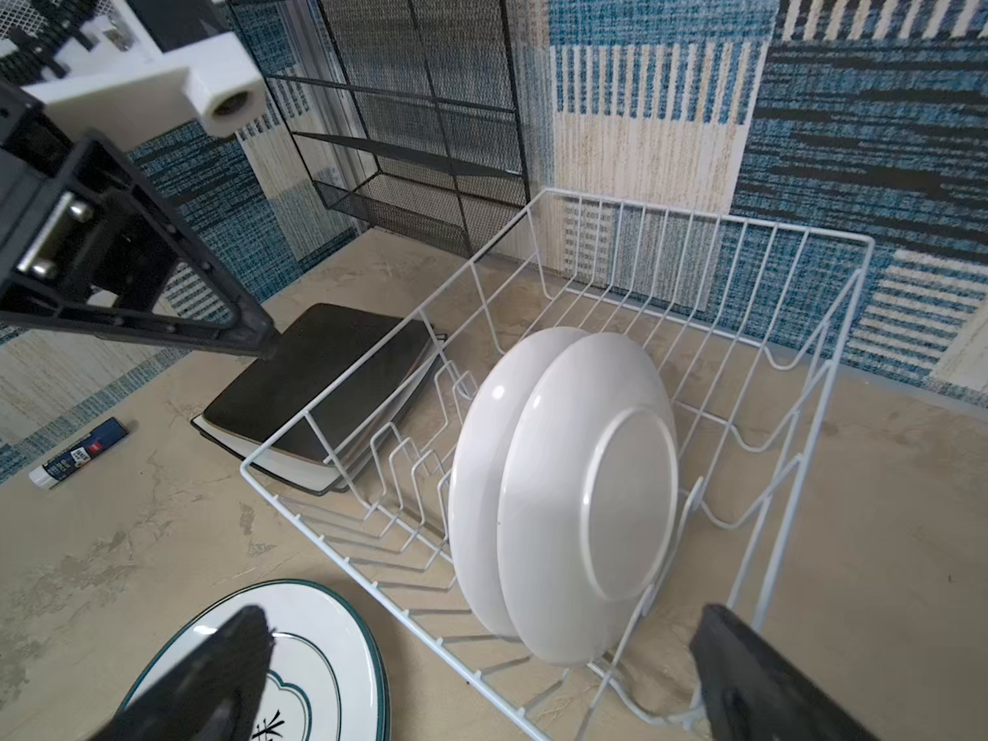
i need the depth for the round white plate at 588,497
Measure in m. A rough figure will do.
0.24 m
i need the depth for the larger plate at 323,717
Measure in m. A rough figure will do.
0.31 m
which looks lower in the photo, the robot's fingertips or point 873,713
Point 873,713
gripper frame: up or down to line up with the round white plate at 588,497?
Down
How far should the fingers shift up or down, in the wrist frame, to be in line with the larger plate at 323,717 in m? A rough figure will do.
0.24 m down
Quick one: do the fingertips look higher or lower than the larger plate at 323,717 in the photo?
Higher
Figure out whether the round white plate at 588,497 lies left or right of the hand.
Right
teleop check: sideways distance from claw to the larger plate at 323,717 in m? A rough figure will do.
0.11 m to the left
